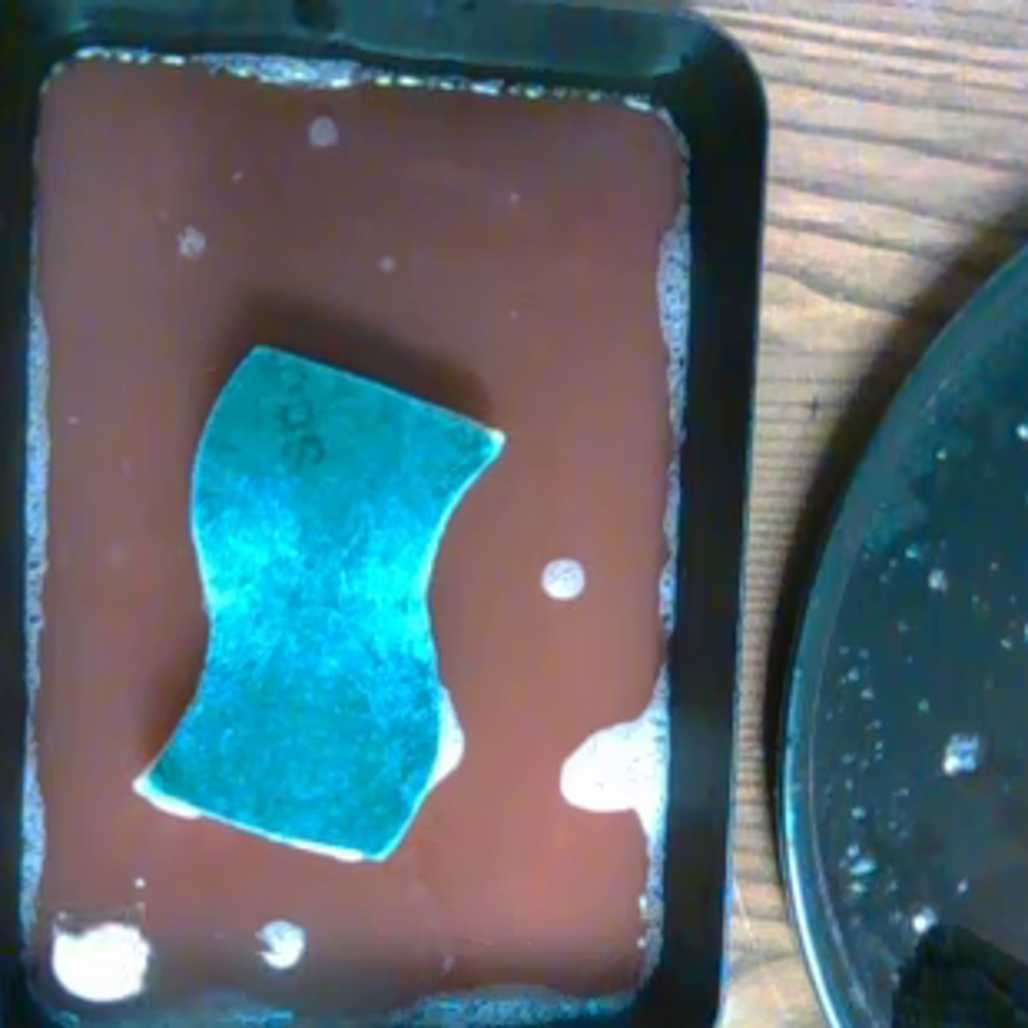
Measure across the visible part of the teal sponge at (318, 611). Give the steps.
Real span ≈ 11.5 cm
Edge pixels: (274, 841), (363, 378)
Apparent span = √((363 - 274)² + (841 - 378)²) = 471 px
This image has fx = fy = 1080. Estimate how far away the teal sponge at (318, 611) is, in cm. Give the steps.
Distance from the camera = focal length × real span / apparent span = 1080 × 11.5 / 471 = 26.4 cm
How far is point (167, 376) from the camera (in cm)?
27.9
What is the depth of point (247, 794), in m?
0.27
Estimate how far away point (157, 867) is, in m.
0.29
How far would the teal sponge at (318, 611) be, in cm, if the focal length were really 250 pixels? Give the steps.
Distance from the camera = focal length × real span / apparent span = 250 × 11.5 / 471 = 6.1 cm
